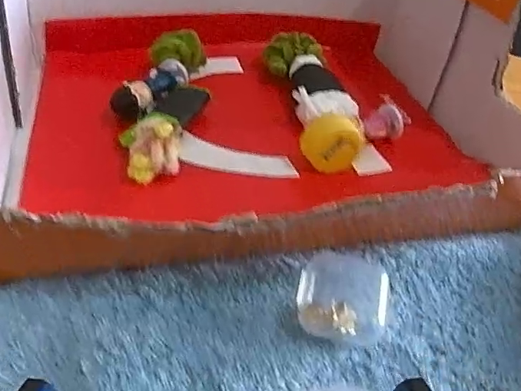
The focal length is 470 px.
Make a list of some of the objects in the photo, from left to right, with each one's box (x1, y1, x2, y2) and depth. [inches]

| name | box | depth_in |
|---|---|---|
| small doll figurine | [110, 30, 206, 122] | 10.6 |
| small doll figurine | [119, 87, 211, 186] | 8.3 |
| small doll figurine | [264, 32, 367, 174] | 8.8 |
| yellow round cap | [300, 114, 366, 174] | 8.8 |

